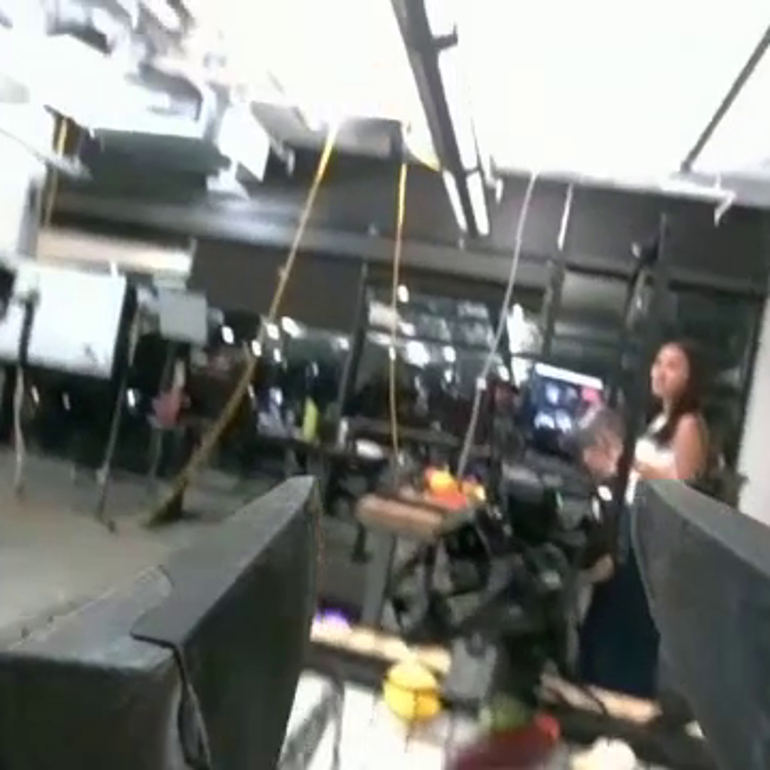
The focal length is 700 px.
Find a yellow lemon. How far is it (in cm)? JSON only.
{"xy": [409, 685], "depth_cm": 74.0}
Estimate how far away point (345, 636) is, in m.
0.915
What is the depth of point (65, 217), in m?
4.840
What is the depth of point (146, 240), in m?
4.758
